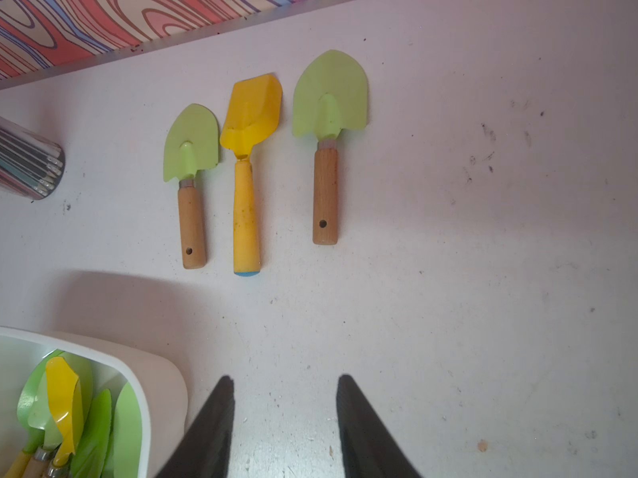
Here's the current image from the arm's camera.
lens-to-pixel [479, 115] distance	25 cm.
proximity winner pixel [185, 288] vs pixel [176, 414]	Pixel [176, 414].
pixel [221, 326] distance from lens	26 cm.
